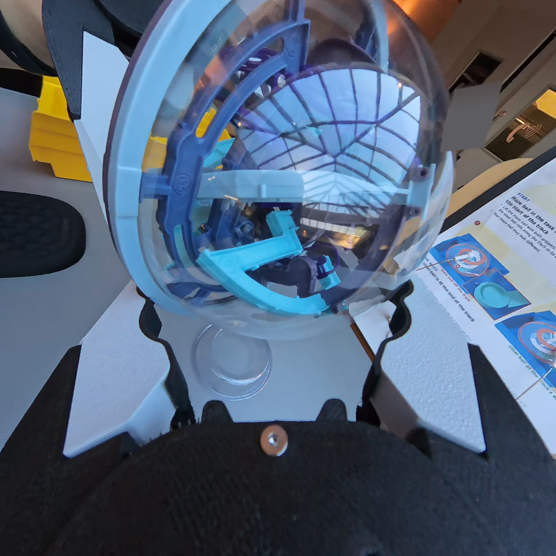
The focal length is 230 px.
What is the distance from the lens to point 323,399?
342mm

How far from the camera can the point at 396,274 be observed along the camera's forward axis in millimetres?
103

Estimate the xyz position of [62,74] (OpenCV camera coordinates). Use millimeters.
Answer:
(-97, -92, 105)

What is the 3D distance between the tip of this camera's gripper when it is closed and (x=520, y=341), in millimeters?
352

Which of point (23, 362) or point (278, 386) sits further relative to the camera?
point (278, 386)

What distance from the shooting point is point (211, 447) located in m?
0.049

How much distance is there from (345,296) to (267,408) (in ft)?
0.841

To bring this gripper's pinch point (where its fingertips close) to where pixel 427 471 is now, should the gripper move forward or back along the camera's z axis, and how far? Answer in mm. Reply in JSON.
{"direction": "back", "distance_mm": 108}

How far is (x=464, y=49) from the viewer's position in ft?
11.540

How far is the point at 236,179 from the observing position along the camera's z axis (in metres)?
0.077

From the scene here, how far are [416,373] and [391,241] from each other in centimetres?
5.1

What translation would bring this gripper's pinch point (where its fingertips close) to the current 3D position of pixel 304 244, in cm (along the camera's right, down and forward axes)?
(1.2, 0.0, -5.9)

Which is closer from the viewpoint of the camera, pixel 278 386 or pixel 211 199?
pixel 211 199

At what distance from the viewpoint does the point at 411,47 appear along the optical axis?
8.0 centimetres

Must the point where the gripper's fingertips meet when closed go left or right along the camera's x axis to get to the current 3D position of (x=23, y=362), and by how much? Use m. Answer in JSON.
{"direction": "left", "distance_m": 0.243}

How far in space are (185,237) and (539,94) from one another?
5055mm

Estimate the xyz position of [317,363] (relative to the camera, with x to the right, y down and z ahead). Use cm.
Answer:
(6.3, 13.8, 37.4)

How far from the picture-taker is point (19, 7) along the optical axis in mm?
155

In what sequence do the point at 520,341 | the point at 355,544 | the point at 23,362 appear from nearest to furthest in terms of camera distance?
the point at 355,544, the point at 23,362, the point at 520,341

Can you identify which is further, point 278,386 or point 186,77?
point 278,386

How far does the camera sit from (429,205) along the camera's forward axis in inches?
3.65

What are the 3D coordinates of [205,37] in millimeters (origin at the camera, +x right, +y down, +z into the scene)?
(-20, -66, 64)

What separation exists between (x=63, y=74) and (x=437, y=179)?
16.8cm

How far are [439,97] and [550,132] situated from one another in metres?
4.824

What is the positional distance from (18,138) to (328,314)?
565mm

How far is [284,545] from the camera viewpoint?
38mm

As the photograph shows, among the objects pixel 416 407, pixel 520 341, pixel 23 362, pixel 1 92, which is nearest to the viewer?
pixel 416 407
